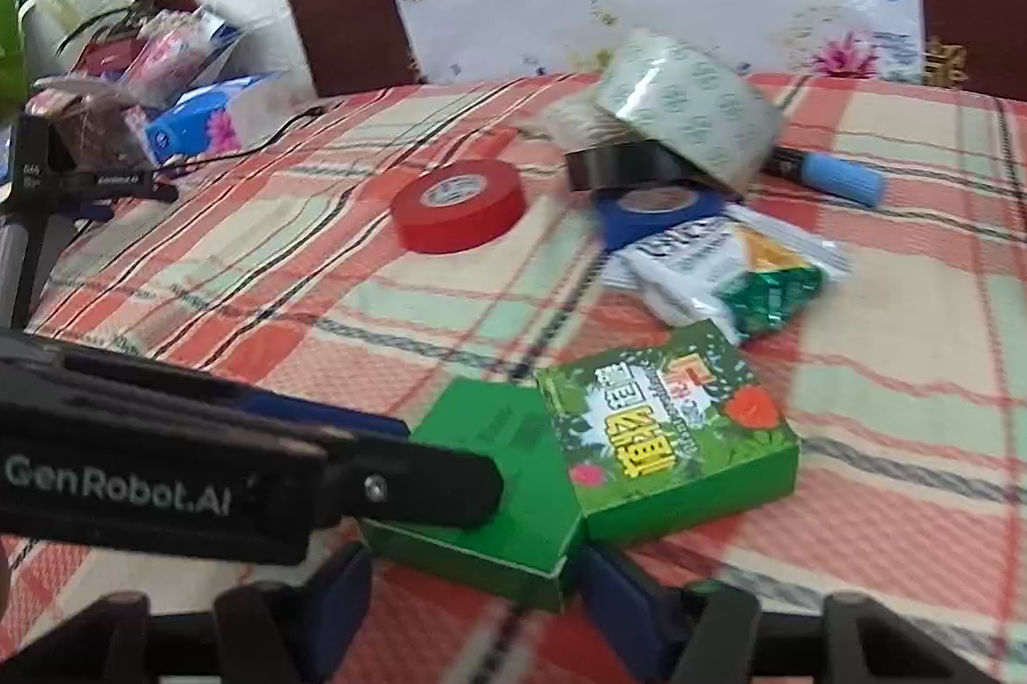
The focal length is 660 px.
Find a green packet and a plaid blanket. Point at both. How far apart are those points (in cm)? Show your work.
Green packet: pixel (669, 434), depth ≈ 14.9 cm
Plaid blanket: pixel (983, 482), depth ≈ 14.6 cm
Offset in the image plane ≈ 9.9 cm
Depth offset = 14.9 - 14.6 = 0.3 cm
Total distance = √(offset in the image plane² + depth offset²) = √(9.9² + 0.3²) = 9.9 cm
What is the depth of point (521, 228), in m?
0.30
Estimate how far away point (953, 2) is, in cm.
31.0
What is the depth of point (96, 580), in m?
0.20
